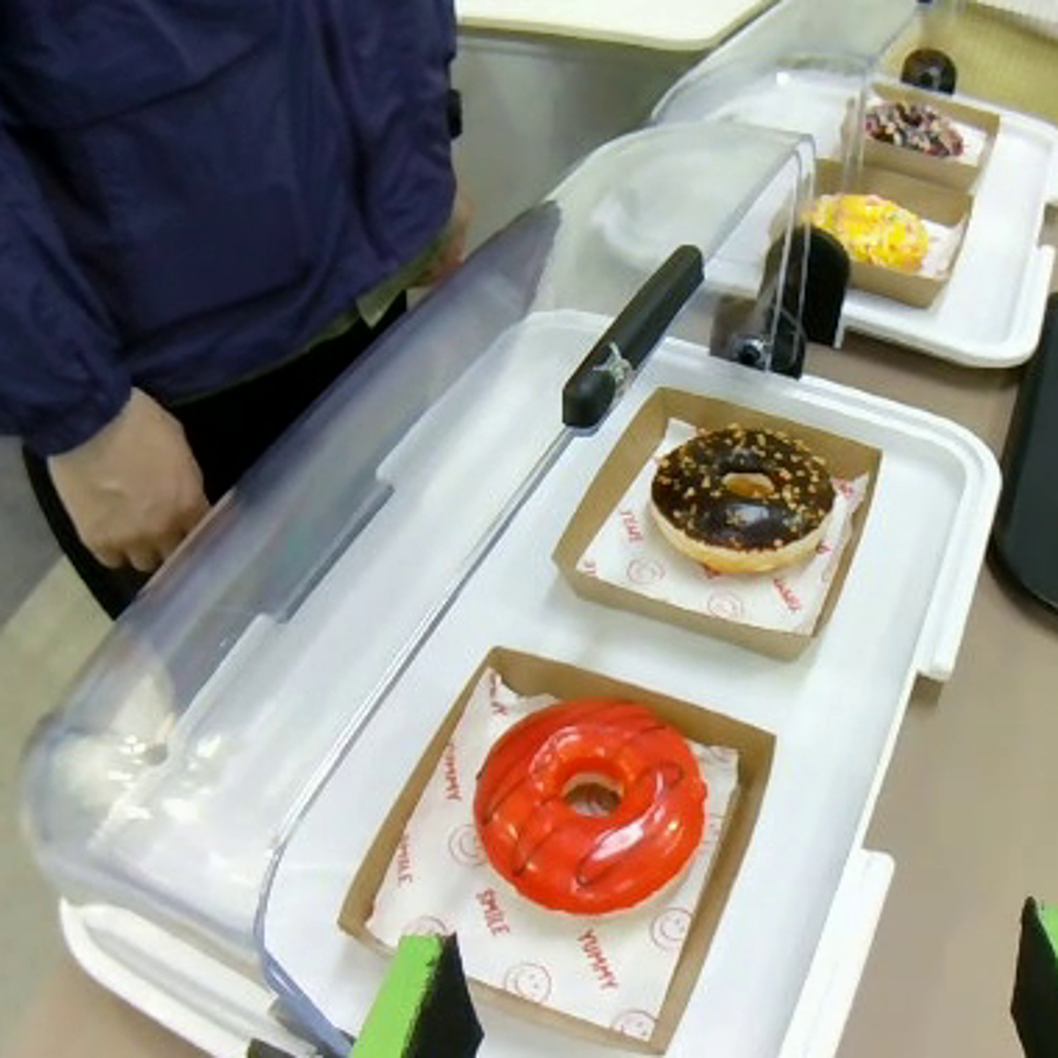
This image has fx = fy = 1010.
### Getting the shallow brown cardboard tray at (x=847, y=458) to the red donut means moving it which way on screen, right or left?
(a) left (b) right
(a) left

### Does the width of the red donut fall short of 5 cm?
(a) No (b) Yes
(a) No

### To reach the red donut in this image, which way should the shallow brown cardboard tray at (x=847, y=458) go vertically?
(a) down (b) up
(a) down

### Compared with the shallow brown cardboard tray at (x=847, y=458), is the red donut farther from the camera or closer to it?
(a) closer (b) farther
(a) closer

